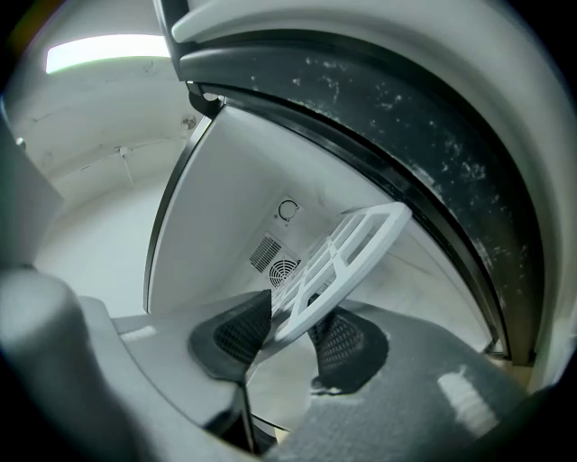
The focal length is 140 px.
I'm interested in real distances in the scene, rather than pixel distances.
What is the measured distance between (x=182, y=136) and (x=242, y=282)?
1.868 m

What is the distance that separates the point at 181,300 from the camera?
226 millimetres

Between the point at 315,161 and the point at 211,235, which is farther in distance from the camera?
the point at 211,235

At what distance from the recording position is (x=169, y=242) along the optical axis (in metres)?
0.139

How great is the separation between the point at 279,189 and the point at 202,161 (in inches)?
7.37

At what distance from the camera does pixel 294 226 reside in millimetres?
300

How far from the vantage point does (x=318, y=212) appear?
28.4cm

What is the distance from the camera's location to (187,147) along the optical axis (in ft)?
0.355

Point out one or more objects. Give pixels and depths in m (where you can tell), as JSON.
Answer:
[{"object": "shelf", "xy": [347, 249]}, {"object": "back-wall fan vent", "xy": [280, 270], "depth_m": 0.309}]

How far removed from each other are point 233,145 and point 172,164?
202.0 cm

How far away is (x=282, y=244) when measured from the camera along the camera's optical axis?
1.018 ft

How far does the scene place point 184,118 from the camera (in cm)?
99.6

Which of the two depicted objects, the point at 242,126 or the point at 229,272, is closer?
the point at 242,126

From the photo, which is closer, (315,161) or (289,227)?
(315,161)

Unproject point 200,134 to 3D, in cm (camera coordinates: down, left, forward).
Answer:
(-8.9, 8.6, 10.4)

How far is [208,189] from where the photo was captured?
5.64 inches

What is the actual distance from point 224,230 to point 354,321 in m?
0.222

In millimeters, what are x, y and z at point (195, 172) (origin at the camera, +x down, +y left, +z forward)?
(-54, 95, 117)
